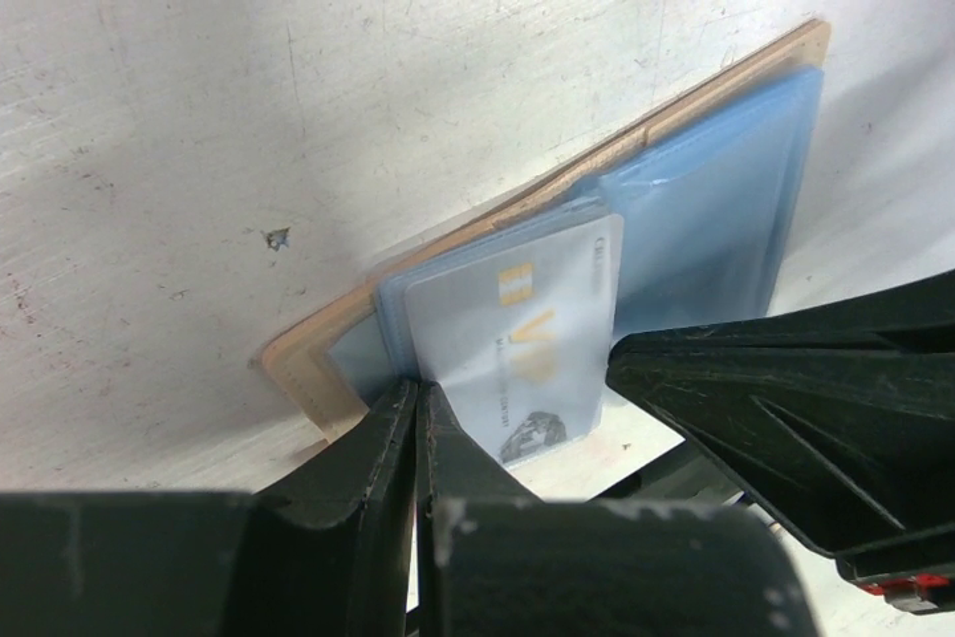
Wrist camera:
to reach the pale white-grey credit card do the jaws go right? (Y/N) Y
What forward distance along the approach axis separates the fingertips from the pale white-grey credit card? 11 millimeters
